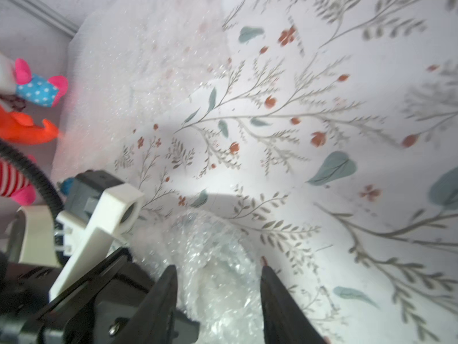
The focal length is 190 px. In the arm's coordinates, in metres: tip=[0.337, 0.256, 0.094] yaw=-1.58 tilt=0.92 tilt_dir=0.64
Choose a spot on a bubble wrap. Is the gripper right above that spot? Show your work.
Bubble wrap: pixel (147, 49)
Spot straight below the gripper: (281, 253)
Gap right in the picture ≈ -0.208 m
Gap up in the picture ≈ 0.287 m
Picture right, in the arm's axes = (cos(yaw), sin(yaw)) = (cos(-1.58), sin(-1.58)) = (-0.009, -1.000)
Picture up, in the arm's axes = (-sin(yaw), cos(yaw)) = (1.000, -0.009)
Move = gap right · picture right + gap up · picture up = -0.208 · (-0.009, -1.000) + 0.287 · (1.000, -0.009) = (0.289, 0.205) m
New position = tip + move = (0.337, 0.256) + (0.289, 0.205) = (0.626, 0.461) m
Distance to move = √(0.289² + 0.205²) = 0.354 m
Lined up (within 0.02 m)? 0.354 ≥ 0.02, so no
